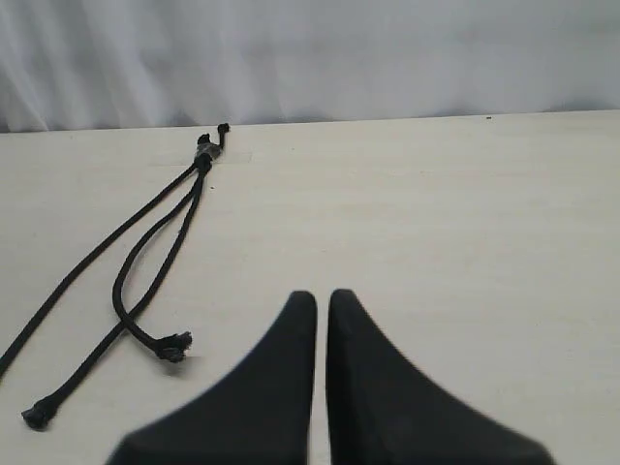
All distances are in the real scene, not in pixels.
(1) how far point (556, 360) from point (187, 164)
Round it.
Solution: About 19 inches.
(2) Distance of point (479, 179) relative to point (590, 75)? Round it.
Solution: I'd say 10 inches.
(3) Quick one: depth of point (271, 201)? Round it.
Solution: I'd say 21 inches.
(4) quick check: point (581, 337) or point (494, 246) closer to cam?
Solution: Point (581, 337) is closest.
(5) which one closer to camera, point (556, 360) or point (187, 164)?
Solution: Point (556, 360) is nearer.
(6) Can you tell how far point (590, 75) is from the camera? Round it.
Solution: It's about 26 inches away.
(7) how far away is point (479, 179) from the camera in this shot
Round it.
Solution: Roughly 21 inches from the viewpoint.
